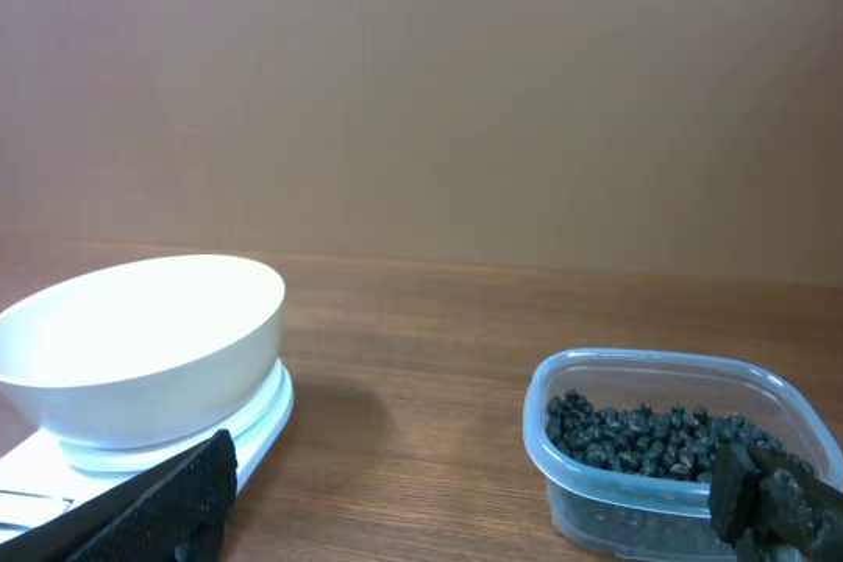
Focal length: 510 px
fingers to the scale seen at (52, 473) how far
Use m. Format: JSON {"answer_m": 0.336}
Left of the end effector or right of it, where's the white bowl seen at (135, 352)? Format: JSON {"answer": "left"}
What is the remaining forward travel for the fingers to reach the white bowl seen at (135, 352)? Use m. Format: JSON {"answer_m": 0.243}
